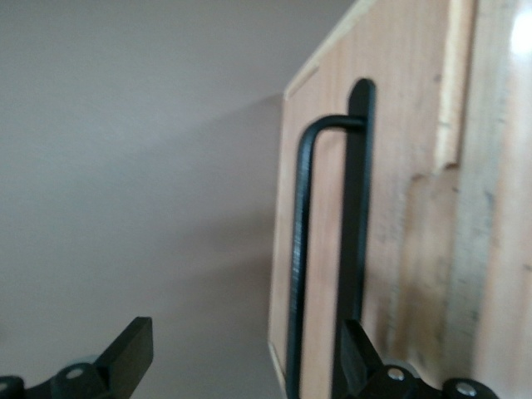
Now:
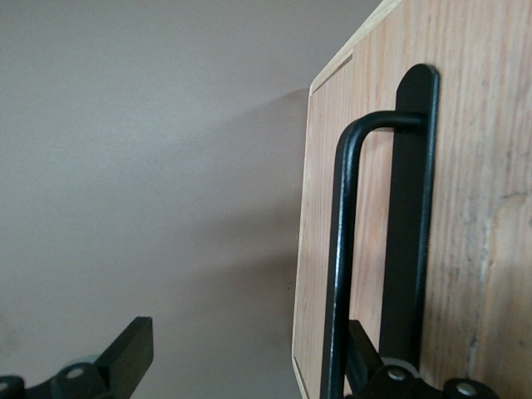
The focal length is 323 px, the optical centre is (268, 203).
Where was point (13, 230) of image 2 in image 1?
[0, 224]
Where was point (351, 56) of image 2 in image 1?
[317, 67]
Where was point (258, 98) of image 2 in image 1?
[238, 101]
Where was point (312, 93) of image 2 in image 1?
[288, 98]
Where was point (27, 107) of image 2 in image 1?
[15, 106]
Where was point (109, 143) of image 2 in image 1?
[96, 141]
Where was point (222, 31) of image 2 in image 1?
[204, 39]
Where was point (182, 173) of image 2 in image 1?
[166, 170]
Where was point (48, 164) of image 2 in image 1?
[36, 160]
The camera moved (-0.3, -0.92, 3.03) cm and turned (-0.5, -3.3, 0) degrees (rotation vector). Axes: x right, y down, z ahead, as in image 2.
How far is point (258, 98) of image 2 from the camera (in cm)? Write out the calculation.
Match in image 1: (238, 101)
Lens distortion: small
Corrected for the turn = (238, 101) rotated by (0.5, 3.3, 0) degrees = (257, 98)
Shift in x = 257 - 258 = -1 px, too small to triangulate
Depth: about 37.3 cm
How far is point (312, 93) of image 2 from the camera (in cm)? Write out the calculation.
Match in image 1: (288, 98)
Lens distortion: small
Corrected for the turn = (288, 98) rotated by (0.5, 3.3, 0) degrees = (307, 94)
Shift in x = 307 - 312 = -5 px, too small to triangulate
Depth: about 36.8 cm
